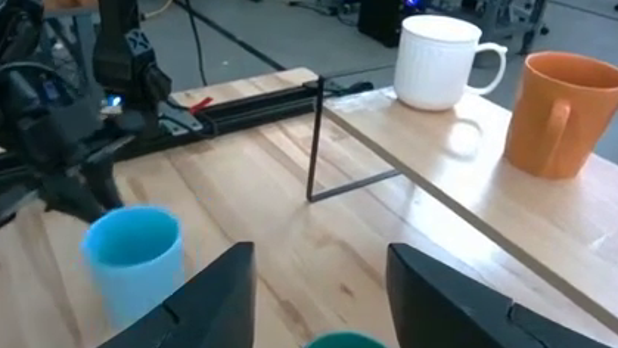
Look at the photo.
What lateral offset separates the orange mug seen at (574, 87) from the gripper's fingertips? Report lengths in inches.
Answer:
8.8 in to the right, more or less.
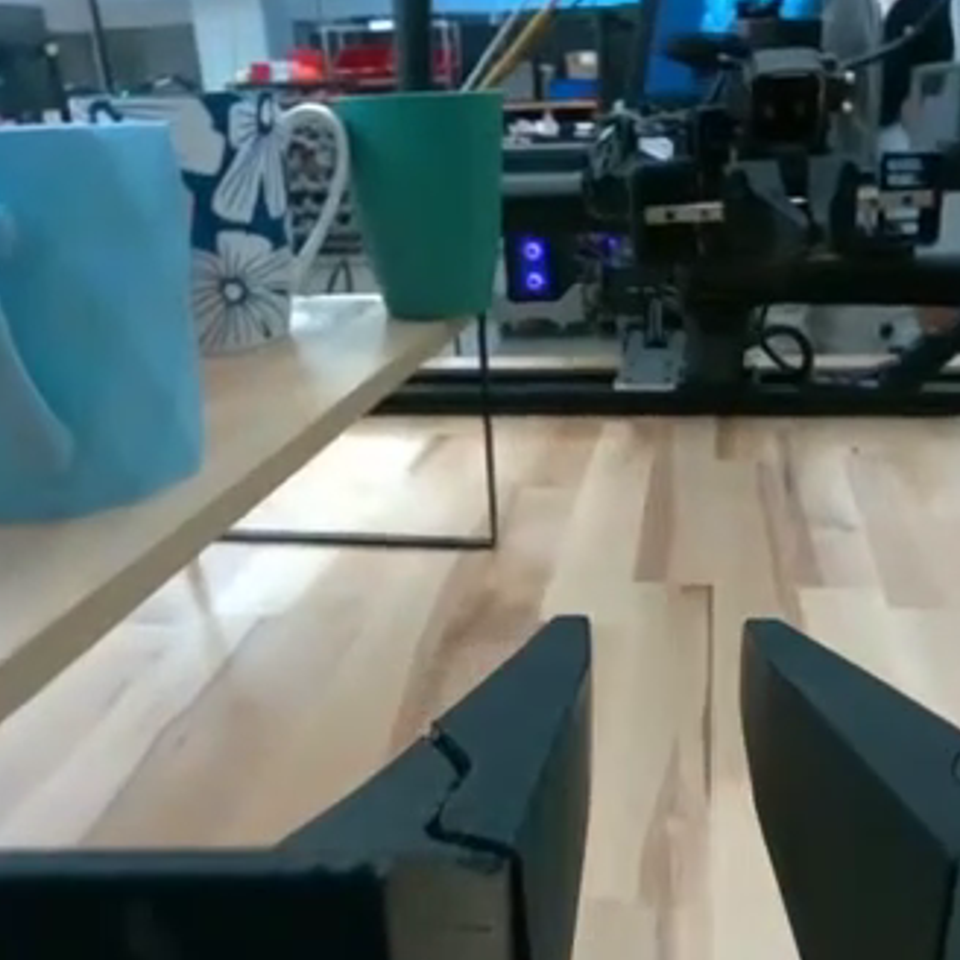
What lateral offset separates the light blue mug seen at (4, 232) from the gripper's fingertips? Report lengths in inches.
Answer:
5.6 in to the left, more or less.
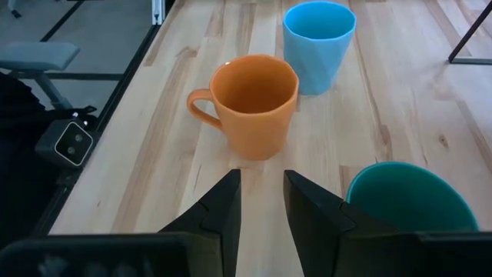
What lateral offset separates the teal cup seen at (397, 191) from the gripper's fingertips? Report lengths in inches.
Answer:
4.3 in to the right, more or less.
